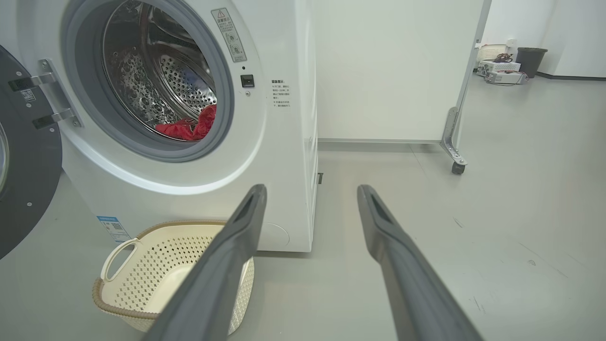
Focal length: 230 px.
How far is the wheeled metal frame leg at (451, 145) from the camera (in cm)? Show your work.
Physical span ≈ 25.7 cm
Endpoints: (447, 115), (456, 174)
Span in pixels = √((456 − 447)² + (174 − 115)²) = 60 px
Distance = focal length × physical span / span in pixels = 230 × 25.7 / 60 = 98.5 cm
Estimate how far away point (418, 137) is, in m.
1.02
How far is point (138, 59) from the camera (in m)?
0.67
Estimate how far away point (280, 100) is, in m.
0.39
